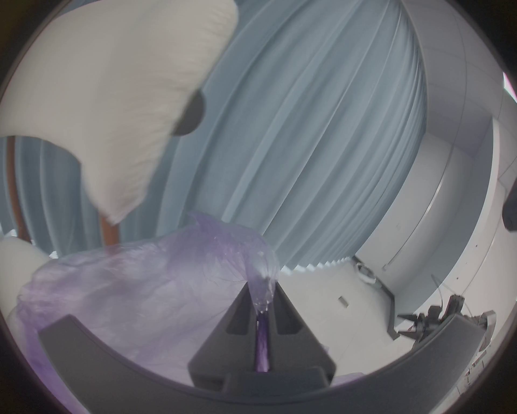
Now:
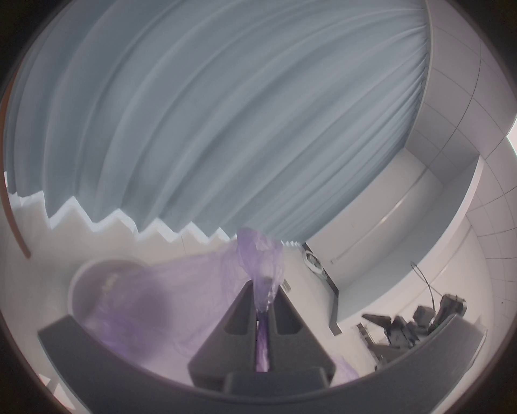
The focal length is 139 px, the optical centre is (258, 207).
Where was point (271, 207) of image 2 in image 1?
[321, 238]
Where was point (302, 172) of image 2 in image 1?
[342, 205]
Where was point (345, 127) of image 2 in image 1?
[370, 156]
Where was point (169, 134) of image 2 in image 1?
[248, 217]
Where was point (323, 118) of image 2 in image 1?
[352, 161]
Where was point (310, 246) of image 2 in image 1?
[361, 257]
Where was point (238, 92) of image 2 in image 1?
[293, 182]
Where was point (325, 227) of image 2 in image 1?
[371, 236]
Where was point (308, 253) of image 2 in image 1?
[359, 265]
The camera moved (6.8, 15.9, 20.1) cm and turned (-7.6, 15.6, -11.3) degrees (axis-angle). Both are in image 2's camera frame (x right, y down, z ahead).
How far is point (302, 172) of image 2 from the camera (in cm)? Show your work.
In image 1: (342, 205)
Lens distortion: too large to triangulate
Depth ~ 78.5 cm
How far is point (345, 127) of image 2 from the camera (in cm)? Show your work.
In image 1: (370, 156)
Lens distortion: too large to triangulate
Depth ~ 66.2 cm
